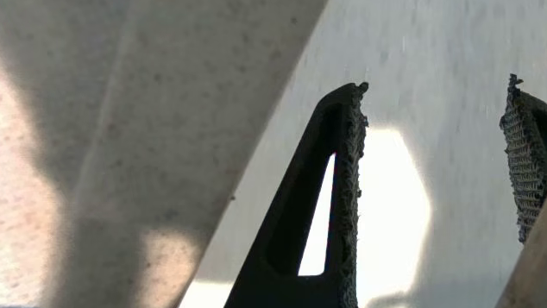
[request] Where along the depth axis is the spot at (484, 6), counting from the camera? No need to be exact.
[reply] About 19 cm from the camera.
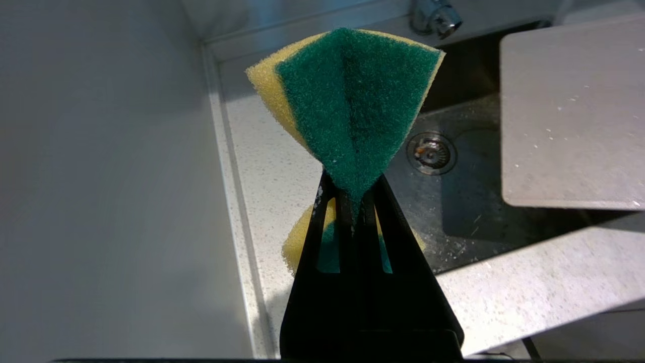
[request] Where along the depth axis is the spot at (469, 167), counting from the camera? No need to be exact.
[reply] About 76 cm from the camera.
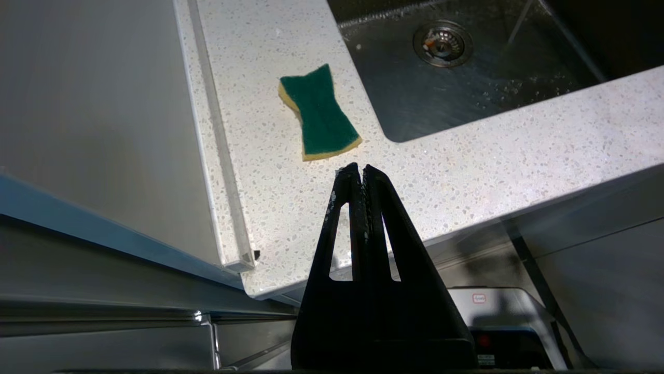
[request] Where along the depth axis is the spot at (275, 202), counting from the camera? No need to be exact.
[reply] About 32 cm from the camera.
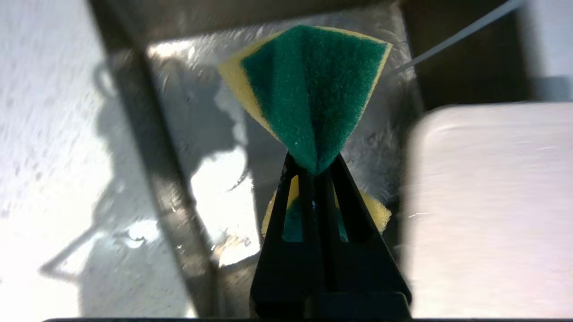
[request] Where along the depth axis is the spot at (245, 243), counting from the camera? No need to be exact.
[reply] About 49 cm from the camera.
